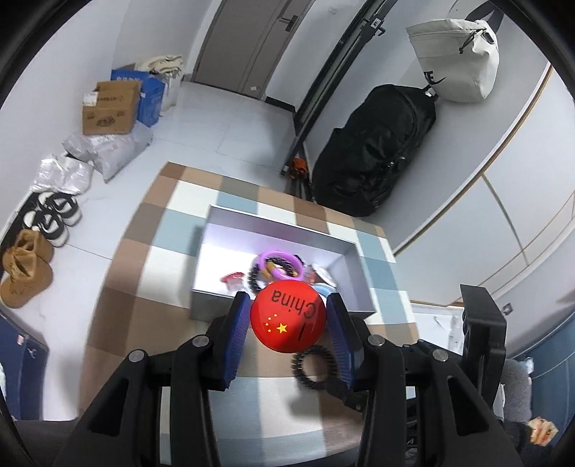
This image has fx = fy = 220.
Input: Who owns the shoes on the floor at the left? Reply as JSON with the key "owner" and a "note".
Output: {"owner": null, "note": "The photo can't show who owns the shoes."}
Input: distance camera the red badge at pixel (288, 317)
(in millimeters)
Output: roughly 113 mm
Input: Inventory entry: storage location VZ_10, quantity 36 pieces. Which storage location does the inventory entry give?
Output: VZ_10
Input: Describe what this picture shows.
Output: A black gripper holds a round red object with a star on it above a table with a striped cloth and an open white box of small items.
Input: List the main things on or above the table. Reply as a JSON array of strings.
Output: ["black gripper", "round red object with a star", "open white box", "small items inside the box", "striped tablecloth", "black ring-shaped object"]
